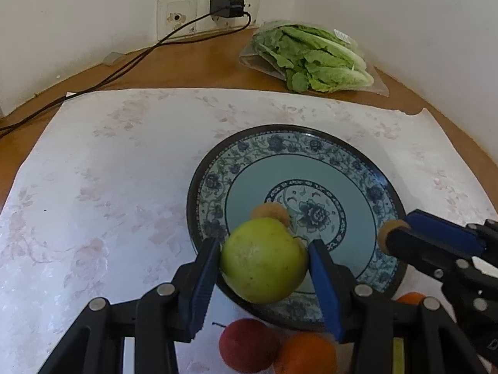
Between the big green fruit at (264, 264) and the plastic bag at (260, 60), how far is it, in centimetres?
~28.7 cm

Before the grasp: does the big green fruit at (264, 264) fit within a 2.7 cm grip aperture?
no

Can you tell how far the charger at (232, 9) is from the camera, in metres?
~0.367 m

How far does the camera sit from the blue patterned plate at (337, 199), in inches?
~7.7 in

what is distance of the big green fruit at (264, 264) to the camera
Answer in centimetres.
~10.1 cm

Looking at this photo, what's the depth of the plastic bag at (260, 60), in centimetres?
~30.2 cm

